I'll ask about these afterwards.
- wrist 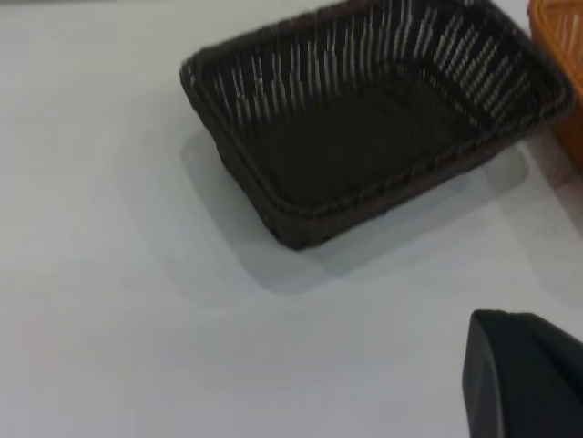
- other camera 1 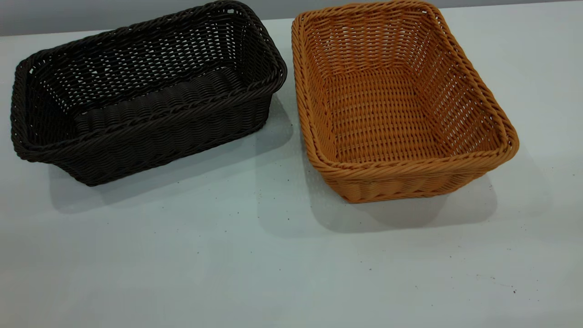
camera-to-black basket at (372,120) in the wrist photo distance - 537 mm
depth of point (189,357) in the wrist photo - 418 mm
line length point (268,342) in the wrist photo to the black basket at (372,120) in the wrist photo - 240 mm
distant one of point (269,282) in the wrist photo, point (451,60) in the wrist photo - point (451,60) in the wrist photo
